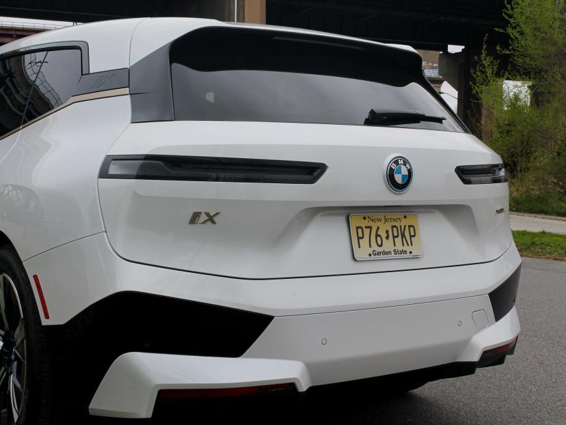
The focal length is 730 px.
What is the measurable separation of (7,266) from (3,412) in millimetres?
623

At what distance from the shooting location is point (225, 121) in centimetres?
262

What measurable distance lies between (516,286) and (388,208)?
0.91 m

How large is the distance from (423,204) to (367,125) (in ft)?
1.25

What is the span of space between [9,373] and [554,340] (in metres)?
4.06

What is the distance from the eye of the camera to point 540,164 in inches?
837

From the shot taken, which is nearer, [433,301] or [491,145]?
[433,301]

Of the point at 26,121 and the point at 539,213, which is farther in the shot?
the point at 539,213

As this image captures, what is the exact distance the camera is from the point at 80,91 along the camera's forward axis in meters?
2.94

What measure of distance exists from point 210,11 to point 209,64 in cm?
2784

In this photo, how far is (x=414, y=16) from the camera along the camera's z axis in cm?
3755

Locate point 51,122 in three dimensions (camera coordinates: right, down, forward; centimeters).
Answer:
(-95, -37, 300)

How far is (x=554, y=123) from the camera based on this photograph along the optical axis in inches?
799

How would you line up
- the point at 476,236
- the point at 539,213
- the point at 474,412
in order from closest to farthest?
the point at 476,236
the point at 474,412
the point at 539,213

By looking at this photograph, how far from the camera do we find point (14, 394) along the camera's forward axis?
115 inches

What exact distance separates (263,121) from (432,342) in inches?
40.7

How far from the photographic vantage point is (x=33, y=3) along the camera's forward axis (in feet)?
111

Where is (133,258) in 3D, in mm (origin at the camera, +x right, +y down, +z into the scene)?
(-490, 151, 2397)

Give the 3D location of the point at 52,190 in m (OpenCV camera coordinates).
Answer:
(-0.85, -0.08, 2.68)

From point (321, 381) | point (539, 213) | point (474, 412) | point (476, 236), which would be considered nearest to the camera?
point (321, 381)

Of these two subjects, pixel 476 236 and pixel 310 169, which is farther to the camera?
pixel 476 236

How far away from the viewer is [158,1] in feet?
108

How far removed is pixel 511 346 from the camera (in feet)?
10.2
